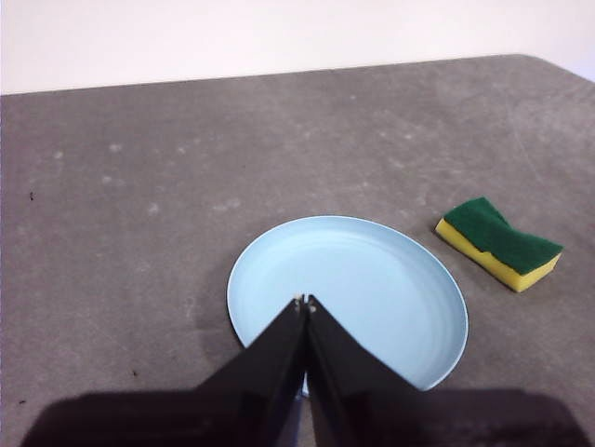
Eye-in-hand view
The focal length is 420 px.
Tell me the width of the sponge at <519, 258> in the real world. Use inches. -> Roughly 2.0 in.
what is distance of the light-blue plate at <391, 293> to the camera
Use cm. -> The camera is 39.6 cm from the light-blue plate at <391, 293>.
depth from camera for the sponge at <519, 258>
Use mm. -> I'd estimate 413 mm.
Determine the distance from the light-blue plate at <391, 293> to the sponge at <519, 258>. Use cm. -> The distance is about 13.2 cm.
